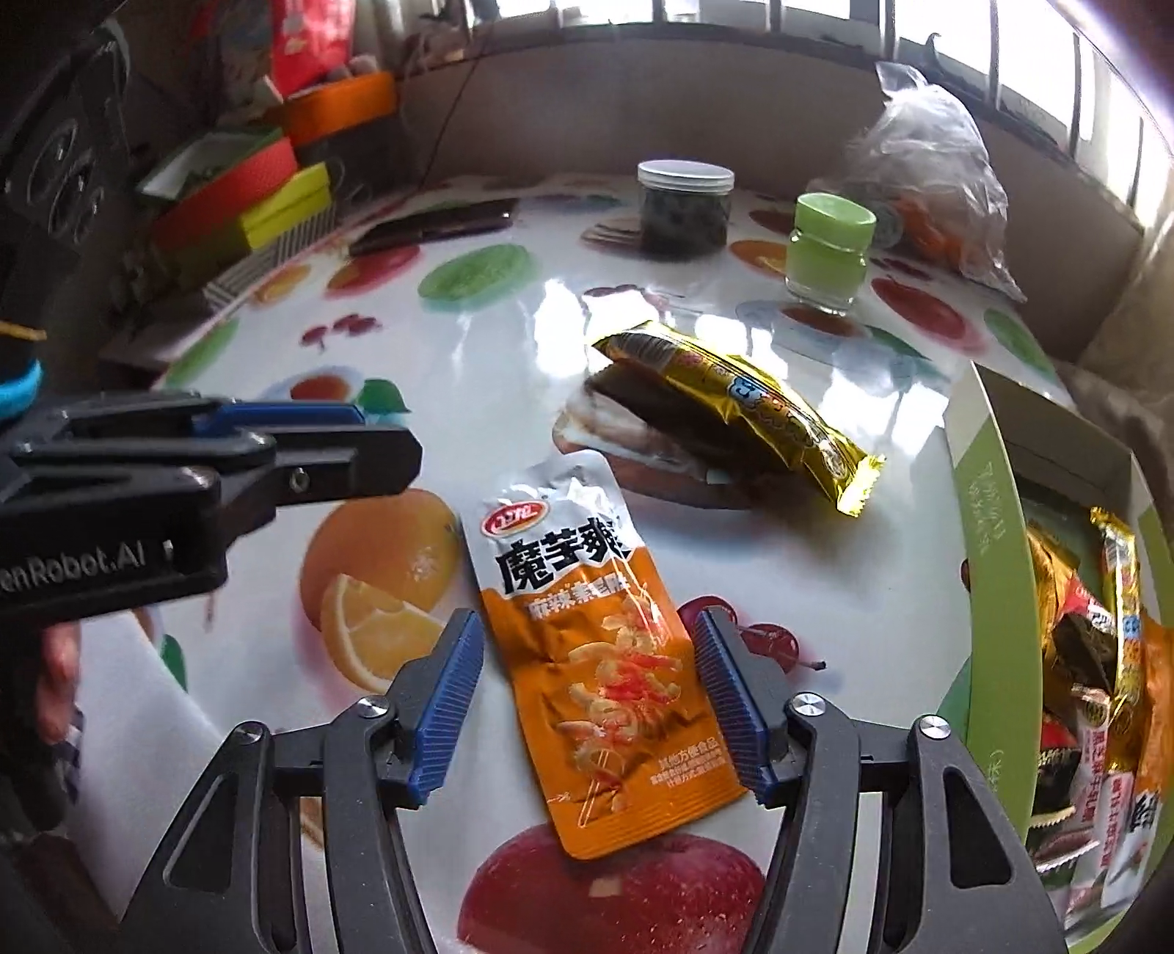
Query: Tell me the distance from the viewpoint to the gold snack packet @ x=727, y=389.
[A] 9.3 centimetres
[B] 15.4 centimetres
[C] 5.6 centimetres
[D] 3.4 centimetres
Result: B
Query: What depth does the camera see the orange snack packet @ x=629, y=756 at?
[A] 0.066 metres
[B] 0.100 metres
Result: B
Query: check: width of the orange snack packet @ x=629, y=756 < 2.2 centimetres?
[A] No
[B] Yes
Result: A
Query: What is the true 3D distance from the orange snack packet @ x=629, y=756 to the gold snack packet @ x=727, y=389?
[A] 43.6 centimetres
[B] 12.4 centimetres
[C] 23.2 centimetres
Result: B
